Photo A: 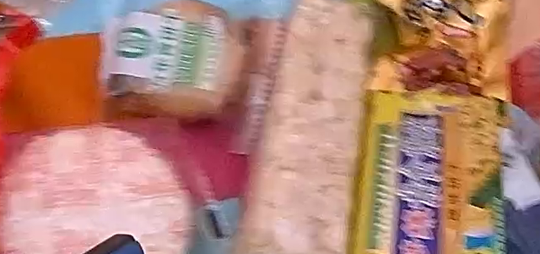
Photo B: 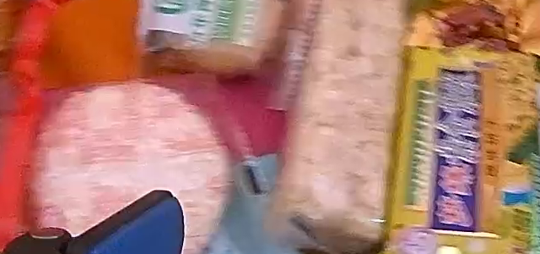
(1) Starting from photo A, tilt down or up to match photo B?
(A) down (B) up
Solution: (A)
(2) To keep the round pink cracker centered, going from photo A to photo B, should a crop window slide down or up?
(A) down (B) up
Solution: (B)
